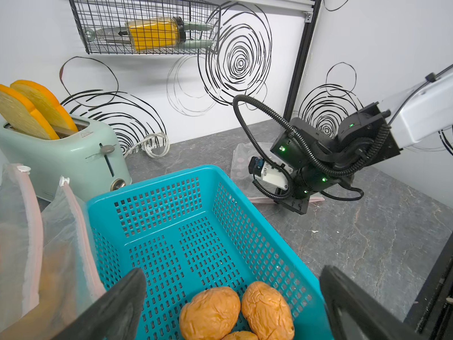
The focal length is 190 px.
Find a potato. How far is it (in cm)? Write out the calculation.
Location: (265, 308)
Edge pixels: (249, 324), (286, 303)
Size in pixels = √((286 − 249)² + (324 − 303)²) = 43 px
True size ≈ 5.8 cm
Distance from the camera = focal length × true size / size in pixels = 190 × 5.8 / 43 = 25.6 cm
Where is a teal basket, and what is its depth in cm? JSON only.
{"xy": [180, 225], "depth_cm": 42.2}
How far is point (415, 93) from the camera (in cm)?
25.2
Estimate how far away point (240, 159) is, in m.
0.652
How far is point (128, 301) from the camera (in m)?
0.082
